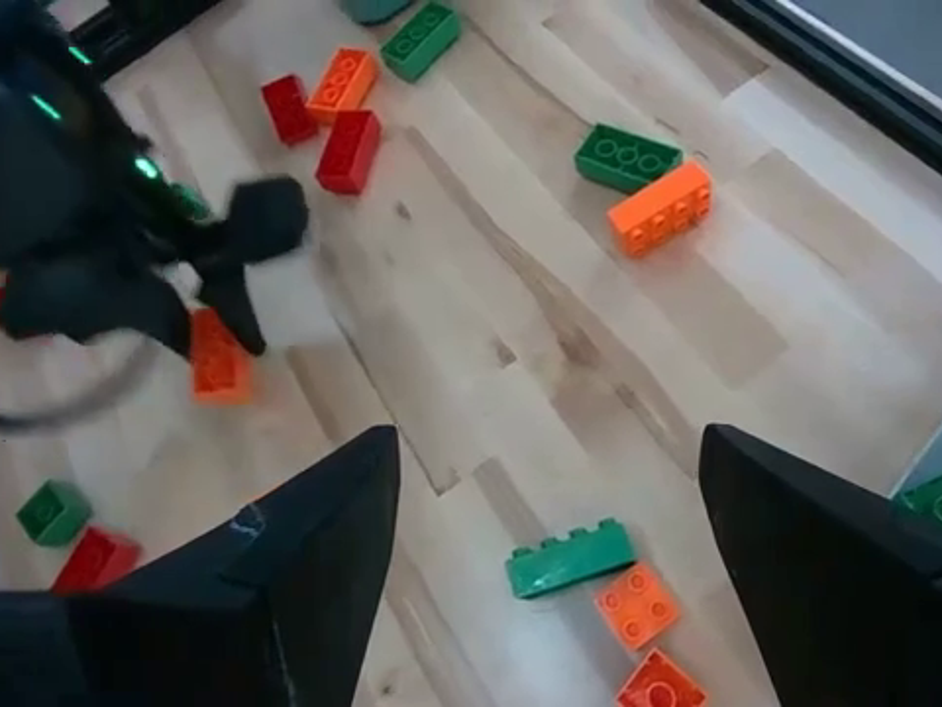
Query: If you reflected this image in a mirror held along its side edge, would the reflection show the red block located at column 354, row 144 to the right or left of the green block located at column 568, row 560?
Result: right
Query: If this photo were placed immediately to the left of another photo, would the orange block located at column 662, row 209 be closer to the join than to this photo's outer edge?
Result: yes
Query: Suppose the red block located at column 354, row 144 and the orange block located at column 662, row 209 switched positions. On which side of the orange block located at column 662, row 209 would the red block located at column 354, row 144 then be, left or right?
Result: right
Query: In a camera coordinate system whose z axis points into the scene, would the red block located at column 354, row 144 sit at a lower z than the green block located at column 568, row 560?
Result: no
